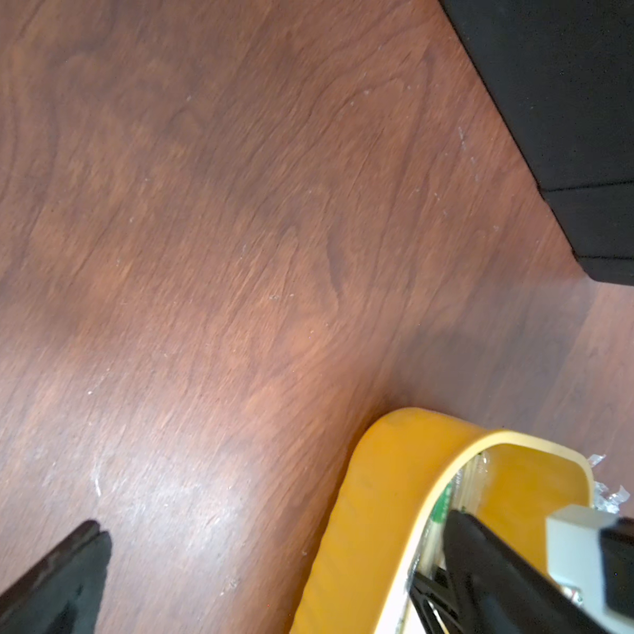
<question>How far forward must the end effector still travel before its fingertips draw level with the shallow yellow plastic storage box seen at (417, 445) (meters)? A rough figure will do.</question>
<answer>0.07</answer>
<question>lateral delta fingertips to the shallow yellow plastic storage box
(Unit: meters) A rough figure will do.</question>
<answer>0.07 to the right</answer>
